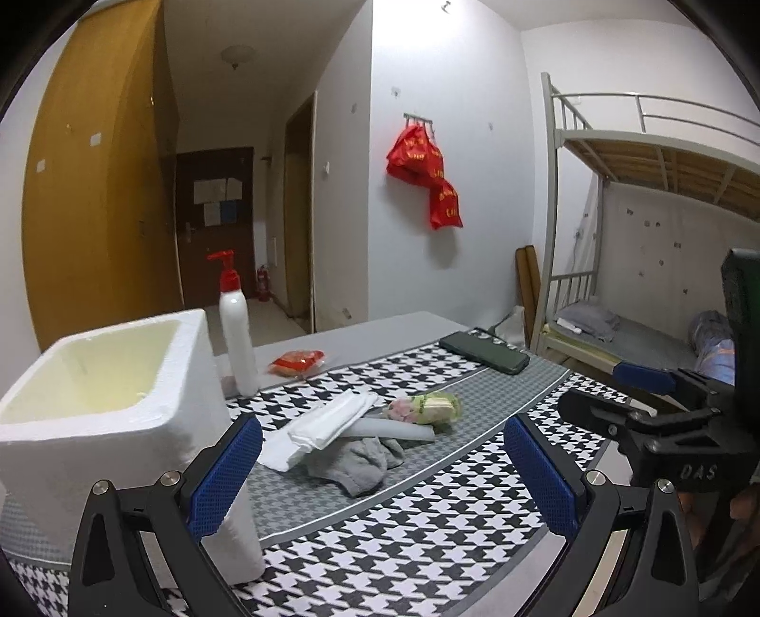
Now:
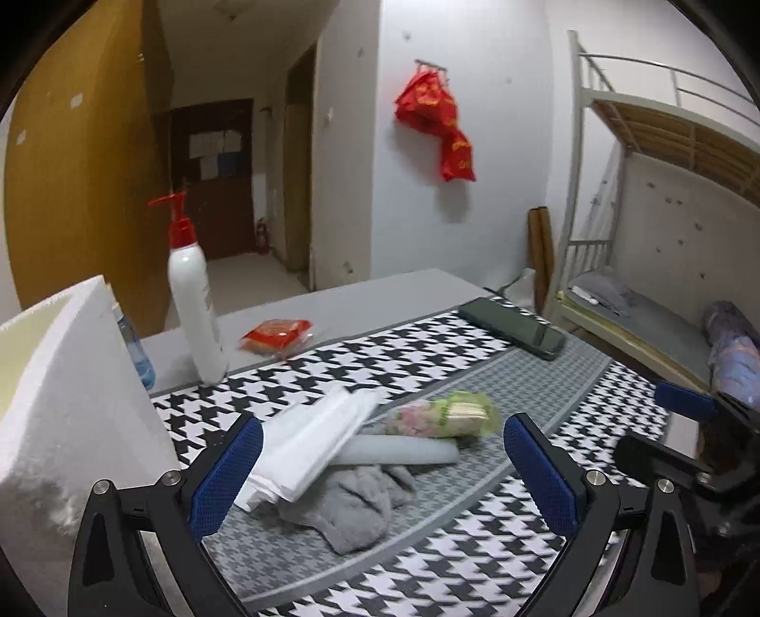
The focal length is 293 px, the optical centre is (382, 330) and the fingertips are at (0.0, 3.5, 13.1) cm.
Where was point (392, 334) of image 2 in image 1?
[387, 361]
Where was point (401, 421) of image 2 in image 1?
[392, 410]
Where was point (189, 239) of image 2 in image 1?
[236, 285]
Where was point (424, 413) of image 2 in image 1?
[408, 404]
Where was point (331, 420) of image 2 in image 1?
[343, 408]
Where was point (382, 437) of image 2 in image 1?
[380, 420]
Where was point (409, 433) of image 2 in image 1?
[399, 419]
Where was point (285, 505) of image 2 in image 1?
[315, 459]
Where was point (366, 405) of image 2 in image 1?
[368, 400]
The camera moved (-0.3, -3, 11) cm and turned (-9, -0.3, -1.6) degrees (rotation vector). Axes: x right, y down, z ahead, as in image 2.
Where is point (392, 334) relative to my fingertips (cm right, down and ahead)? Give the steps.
Match in image 1: (387, 361)
Lens distortion: small
Corrected for the turn = (387, 361) rotated by (9, 0.3, 1.6) degrees = (388, 315)
Parallax in y = 315 - 334 = -19 px
Pixels from centre = 315 - 330 = -15 px
Depth = (focal length * move down - pixels from centre * move ahead) / parallax = (293 * (-3) - (-15) * 11) / (-19) = (-879 - (-165)) / (-19) = -714 / (-19) = 37.6 cm
Right of the camera = (x - centre x) * depth / focal length = (392 - 382) * 37.6 / 293 = 1.3 cm
Down from the camera = (y - centre y) * depth / focal length = (334 - 330) * 37.6 / 293 = 0.5 cm
Offset = (right, down, depth) - fingertips = (1.3, 0.5, 37.6) - (0.0, 3.5, 13.1) = (1.3, -3.0, 24.5) cm
Is that point where the fingertips would close? no
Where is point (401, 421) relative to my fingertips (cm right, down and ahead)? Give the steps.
Match in image 1: (392, 410)
Lens distortion: small
Corrected for the turn = (392, 410) rotated by (9, 0.3, 1.6) degrees = (392, 362)
Parallax in y = 362 - 421 = -59 px
Pixels from centre = 362 - 330 = 32 px
Depth = (focal length * move down - pixels from centre * move ahead) / parallax = (293 * (-3) - 32 * 11) / (-59) = (-879 - 352) / (-59) = -1231 / (-59) = 20.9 cm
Right of the camera ~ 1.4 cm
Down from the camera ~ 6.7 cm
Offset = (right, down, depth) - fingertips = (1.4, 6.7, 20.9) - (0.0, 3.5, 13.1) = (1.4, 3.2, 7.8) cm
Is that point where the fingertips would close? no
